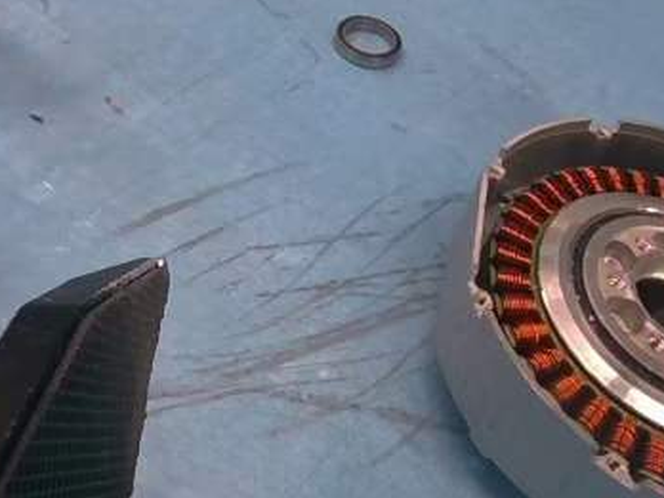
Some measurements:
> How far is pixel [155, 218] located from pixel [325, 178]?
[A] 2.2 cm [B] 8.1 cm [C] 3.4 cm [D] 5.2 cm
D
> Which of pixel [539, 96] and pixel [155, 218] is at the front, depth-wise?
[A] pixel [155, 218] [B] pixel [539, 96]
A
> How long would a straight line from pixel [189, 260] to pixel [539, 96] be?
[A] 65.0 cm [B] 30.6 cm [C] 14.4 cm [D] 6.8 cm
C
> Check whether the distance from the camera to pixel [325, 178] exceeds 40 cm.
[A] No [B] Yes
A
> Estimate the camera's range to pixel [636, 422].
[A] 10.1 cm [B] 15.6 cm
B
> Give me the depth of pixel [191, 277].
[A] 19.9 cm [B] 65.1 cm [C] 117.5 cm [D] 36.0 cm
A
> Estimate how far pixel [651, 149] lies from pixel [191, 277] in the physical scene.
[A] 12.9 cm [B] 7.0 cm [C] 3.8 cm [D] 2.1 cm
A
